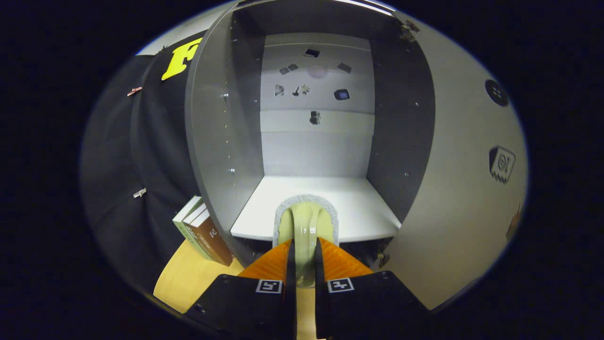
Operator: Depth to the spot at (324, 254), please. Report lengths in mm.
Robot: 115 mm, roughly.
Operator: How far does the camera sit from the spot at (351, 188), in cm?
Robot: That's 43.9 cm.
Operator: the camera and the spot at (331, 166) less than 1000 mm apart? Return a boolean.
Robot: True
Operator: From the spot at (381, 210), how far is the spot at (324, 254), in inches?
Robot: Estimated: 10.5 in.
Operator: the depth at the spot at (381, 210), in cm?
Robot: Somewhere near 32.7 cm.
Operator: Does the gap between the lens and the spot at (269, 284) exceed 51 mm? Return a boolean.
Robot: True
